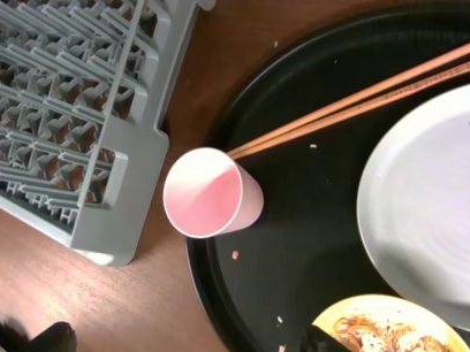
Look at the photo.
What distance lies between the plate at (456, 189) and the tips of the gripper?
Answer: about 11.8 in
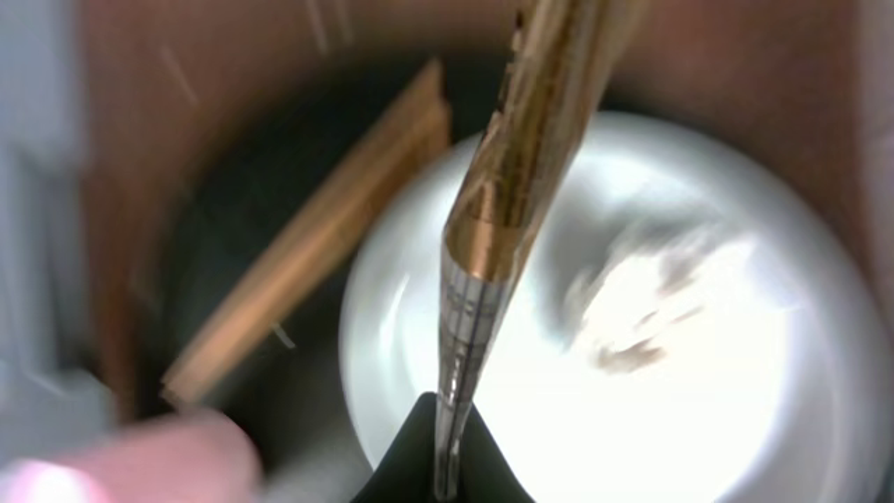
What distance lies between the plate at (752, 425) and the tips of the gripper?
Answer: about 4.8 in
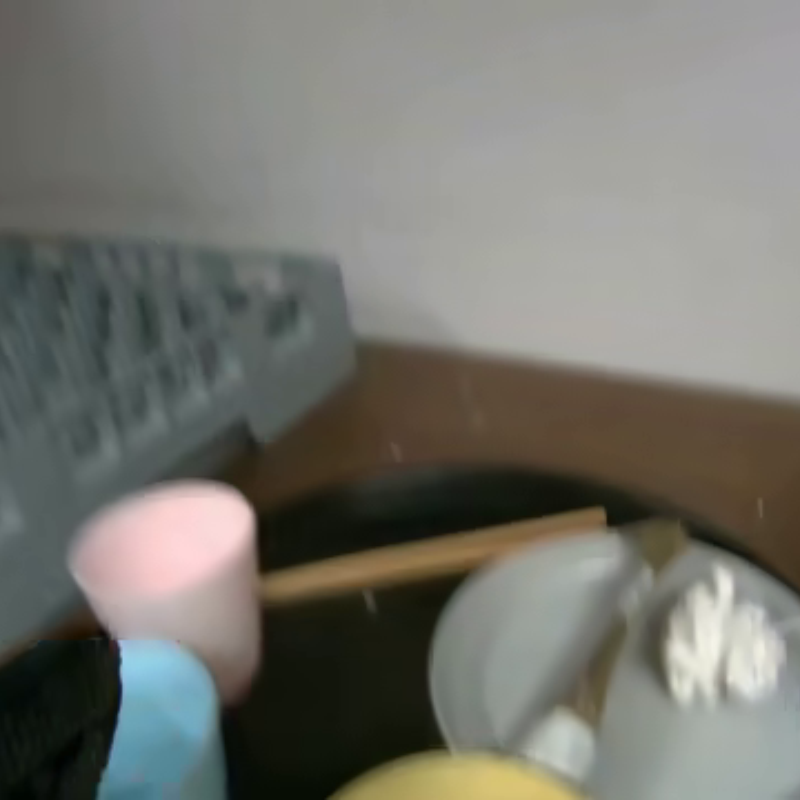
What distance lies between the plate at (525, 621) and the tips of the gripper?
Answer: about 11.6 in
